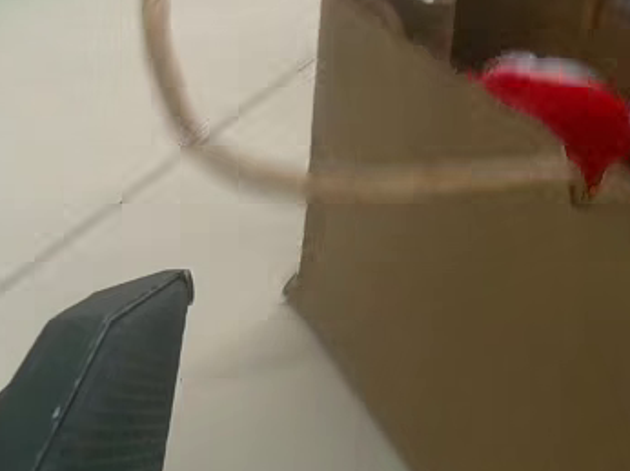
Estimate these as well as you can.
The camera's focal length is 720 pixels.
From the camera, how far is the spot at pixel (x=292, y=326)? [centimeters]
33.3

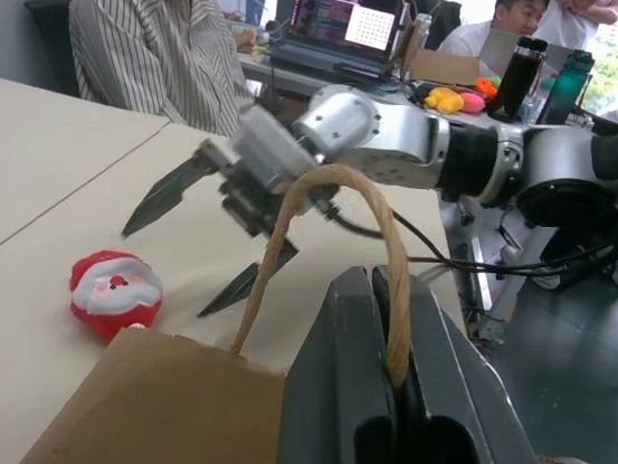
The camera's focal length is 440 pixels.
From the camera, how far is the spot at pixel (x=378, y=41)? [centimeters]
131.8

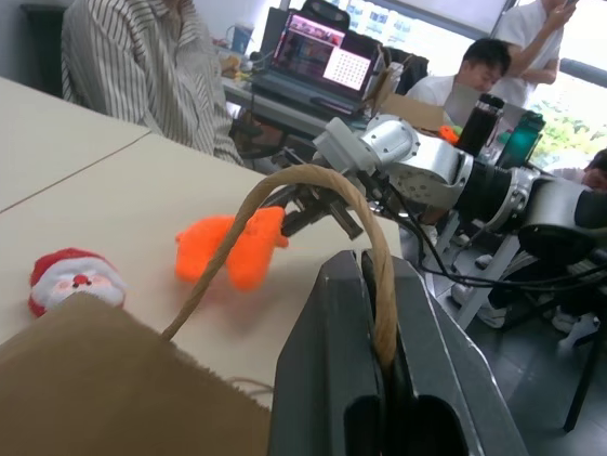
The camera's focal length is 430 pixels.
From the camera, how far is the spot at pixel (x=461, y=158)? [centimeters]
43.1

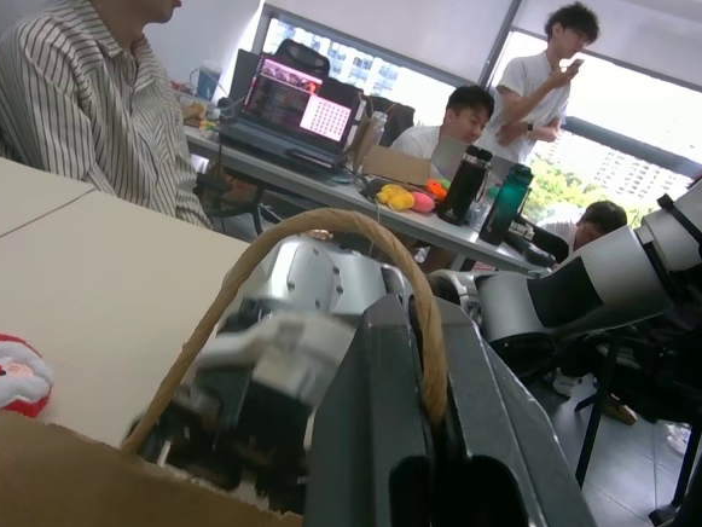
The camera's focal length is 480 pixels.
From the camera, how far is the spot at pixel (x=477, y=403)? [centimeters]
6.2

